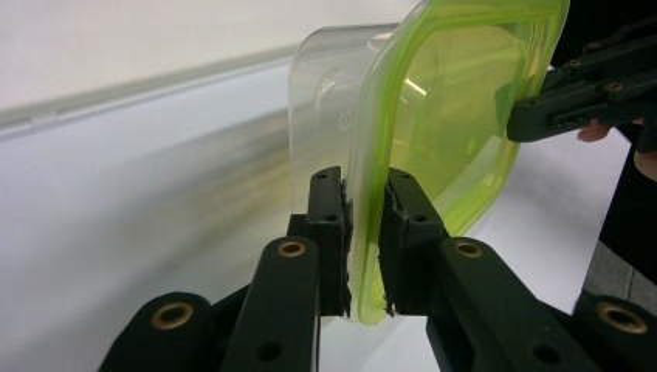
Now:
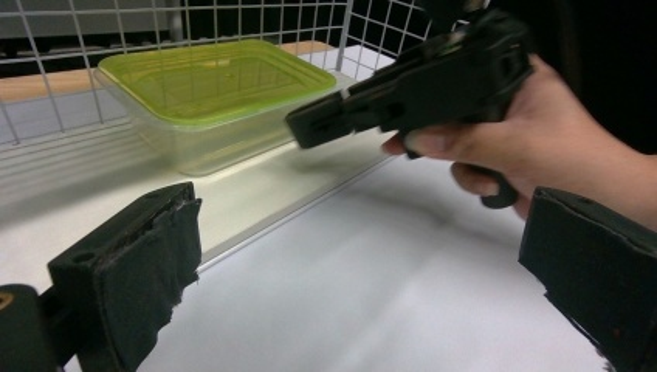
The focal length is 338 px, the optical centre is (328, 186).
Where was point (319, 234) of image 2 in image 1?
[280, 95]
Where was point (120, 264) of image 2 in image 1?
on the gripper
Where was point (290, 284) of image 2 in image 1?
[241, 134]
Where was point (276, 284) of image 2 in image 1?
[227, 131]
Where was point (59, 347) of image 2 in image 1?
on the gripper
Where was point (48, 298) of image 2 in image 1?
on the gripper
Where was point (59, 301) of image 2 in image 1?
on the gripper
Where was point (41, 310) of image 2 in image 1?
on the gripper
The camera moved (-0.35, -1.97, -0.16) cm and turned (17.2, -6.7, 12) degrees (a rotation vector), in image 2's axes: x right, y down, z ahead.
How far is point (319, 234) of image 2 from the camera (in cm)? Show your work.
Match in image 1: (280, 95)
Lens distortion: small
With the camera's turn undone = (280, 95) rotated by (-17.2, 6.7, -12) degrees = (314, 206)
Disparity in y = 206 − 234 = -28 px
Pixels from centre = 206 − 186 = 20 px
Depth = (focal length × move down − pixels from centre × move ahead) ÷ disparity = (338 × (-1.97) − 20 × (-0.16)) ÷ (-28) = (-665.86 − (-3.2)) ÷ (-28) = -662.66 ÷ (-28) = 23.7 cm
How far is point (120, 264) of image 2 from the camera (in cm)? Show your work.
Match in image 1: it moves with the camera, so can't triangulate
Depth ≈ 5.9 cm
